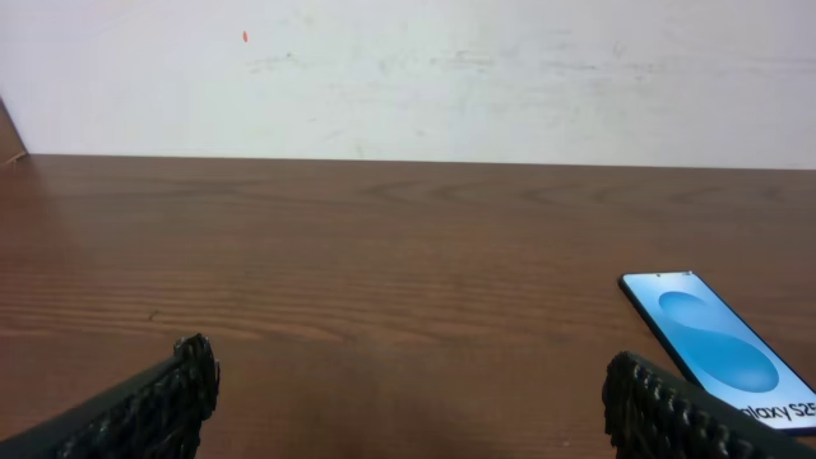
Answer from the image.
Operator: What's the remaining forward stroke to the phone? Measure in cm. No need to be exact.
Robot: 16 cm
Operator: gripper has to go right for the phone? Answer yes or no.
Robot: yes
